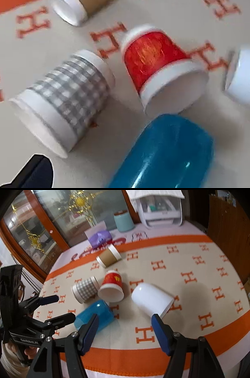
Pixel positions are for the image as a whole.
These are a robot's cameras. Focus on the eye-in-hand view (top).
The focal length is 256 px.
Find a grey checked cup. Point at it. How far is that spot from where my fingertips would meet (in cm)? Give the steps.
Where the fingertips would meet: at (156, 152), depth ≈ 13.1 cm
Grey checked cup: at (67, 103), depth ≈ 19.8 cm
Ahead = object depth - fingertip depth = 19.8 - 13.1 = 6.7 cm
Right of the fingertips ≈ -7.2 cm
Down from the fingertips ≈ -2.0 cm
Total distance = sqrt(ahead^2 + right^2 + down^2) = sqrt(6.7^2 + (-7.2)^2 + (-2.0)^2) = 10.0 cm
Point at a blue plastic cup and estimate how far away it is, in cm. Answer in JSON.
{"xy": [158, 178], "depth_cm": 18.4}
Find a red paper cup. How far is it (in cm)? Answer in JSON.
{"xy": [162, 70], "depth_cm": 21.9}
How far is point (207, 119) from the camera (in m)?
0.270
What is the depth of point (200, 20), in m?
0.340
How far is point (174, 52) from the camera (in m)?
0.233
